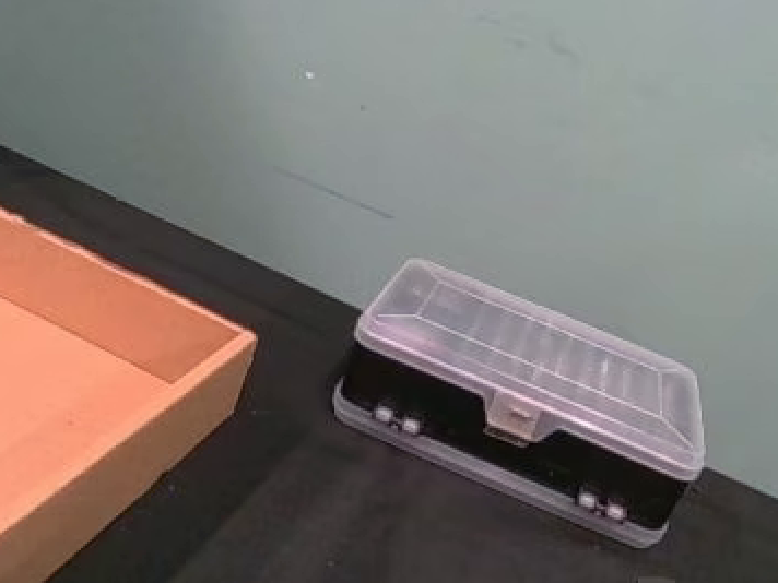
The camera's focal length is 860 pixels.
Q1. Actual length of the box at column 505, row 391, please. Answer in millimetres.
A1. 151 mm

